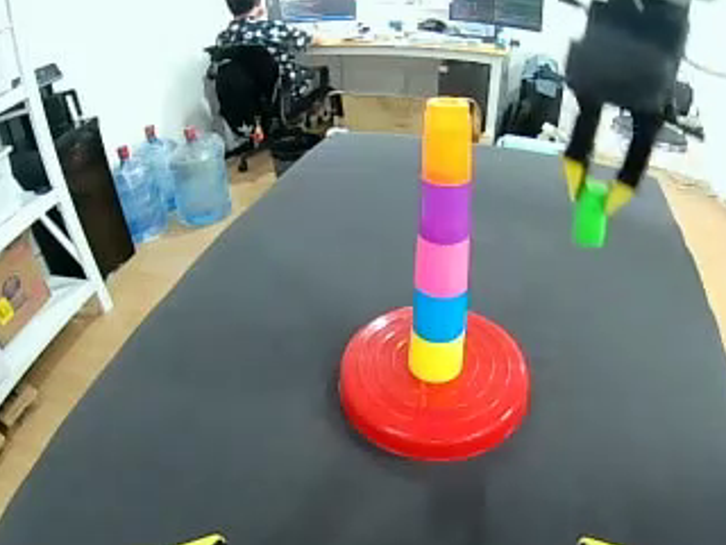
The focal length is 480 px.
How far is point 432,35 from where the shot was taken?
2601 millimetres

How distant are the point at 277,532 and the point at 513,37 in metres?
3.139

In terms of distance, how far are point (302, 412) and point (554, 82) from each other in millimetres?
2793

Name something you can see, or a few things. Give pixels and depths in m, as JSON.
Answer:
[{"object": "green cylinder", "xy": [593, 219], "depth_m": 0.369}]

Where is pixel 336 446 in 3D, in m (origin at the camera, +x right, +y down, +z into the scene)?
(-0.023, 0.141, 0.373)

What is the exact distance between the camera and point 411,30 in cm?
269.5

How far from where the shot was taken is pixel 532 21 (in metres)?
2.437

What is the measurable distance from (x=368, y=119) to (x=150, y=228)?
46.90 inches

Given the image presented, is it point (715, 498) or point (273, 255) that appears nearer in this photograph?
point (715, 498)

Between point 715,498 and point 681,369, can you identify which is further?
point 681,369

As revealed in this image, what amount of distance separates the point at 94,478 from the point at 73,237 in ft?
4.866

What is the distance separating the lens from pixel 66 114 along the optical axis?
1652 mm

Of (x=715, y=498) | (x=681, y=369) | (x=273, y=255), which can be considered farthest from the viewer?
(x=273, y=255)

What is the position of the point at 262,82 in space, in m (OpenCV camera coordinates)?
(-0.527, -1.004, 2.328)

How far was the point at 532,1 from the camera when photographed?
7.777 feet

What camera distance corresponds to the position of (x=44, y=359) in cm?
149.4

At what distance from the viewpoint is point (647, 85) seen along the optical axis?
262 mm

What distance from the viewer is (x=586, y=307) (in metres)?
0.511
